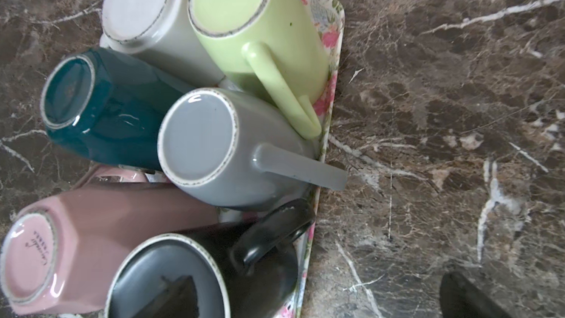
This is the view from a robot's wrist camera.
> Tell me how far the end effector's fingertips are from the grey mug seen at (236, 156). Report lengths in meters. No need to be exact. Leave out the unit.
0.07
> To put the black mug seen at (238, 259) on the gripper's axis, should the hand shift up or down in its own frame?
down
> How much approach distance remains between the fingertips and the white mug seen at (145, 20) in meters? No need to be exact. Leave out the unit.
0.16
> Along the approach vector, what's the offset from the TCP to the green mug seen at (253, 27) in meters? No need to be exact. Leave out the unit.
0.10
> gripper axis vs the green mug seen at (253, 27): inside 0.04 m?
nope
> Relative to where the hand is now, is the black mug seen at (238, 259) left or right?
left
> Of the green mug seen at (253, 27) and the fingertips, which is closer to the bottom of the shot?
the fingertips
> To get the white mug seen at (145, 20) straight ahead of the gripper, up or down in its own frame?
up
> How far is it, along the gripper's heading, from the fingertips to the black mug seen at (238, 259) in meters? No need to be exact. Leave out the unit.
0.04
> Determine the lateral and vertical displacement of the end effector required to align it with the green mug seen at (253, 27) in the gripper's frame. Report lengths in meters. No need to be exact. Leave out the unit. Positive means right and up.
[-0.04, 0.08]
